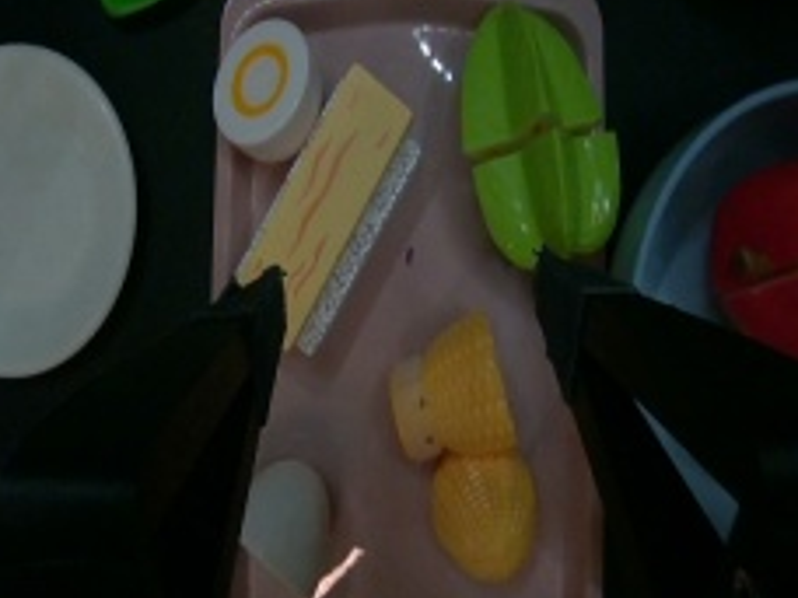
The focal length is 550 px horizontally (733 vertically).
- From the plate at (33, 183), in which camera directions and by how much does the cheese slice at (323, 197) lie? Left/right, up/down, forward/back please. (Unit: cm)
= right: 12.8, down: 0.6 and back: 3.3
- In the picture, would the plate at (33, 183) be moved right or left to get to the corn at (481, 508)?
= right
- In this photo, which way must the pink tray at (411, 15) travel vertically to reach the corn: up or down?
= down
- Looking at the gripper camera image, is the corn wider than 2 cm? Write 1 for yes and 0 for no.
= 1
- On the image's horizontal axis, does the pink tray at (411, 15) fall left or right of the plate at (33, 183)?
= right
